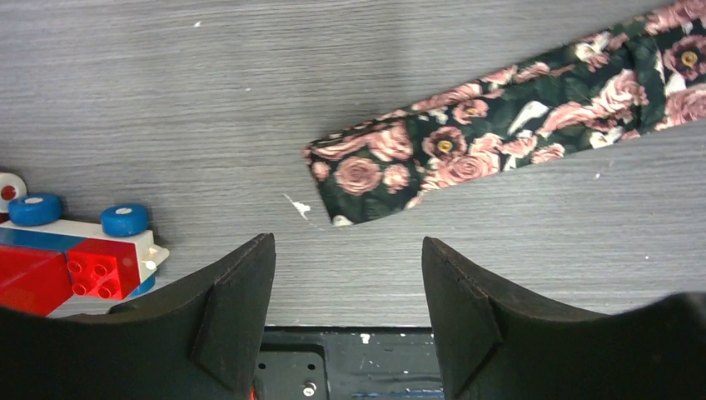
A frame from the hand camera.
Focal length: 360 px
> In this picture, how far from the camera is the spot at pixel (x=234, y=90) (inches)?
The camera is 8.7 in from the spot at pixel (x=234, y=90).
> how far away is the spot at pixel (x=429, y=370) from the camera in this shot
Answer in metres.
It's about 0.287 m away.
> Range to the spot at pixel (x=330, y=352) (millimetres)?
The camera is 288 mm from the spot at pixel (x=330, y=352).
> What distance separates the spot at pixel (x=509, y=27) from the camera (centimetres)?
About 19.9 cm from the camera.
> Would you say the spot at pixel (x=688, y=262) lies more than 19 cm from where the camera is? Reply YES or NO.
YES.
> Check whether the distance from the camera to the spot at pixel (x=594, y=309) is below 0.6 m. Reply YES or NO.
YES.
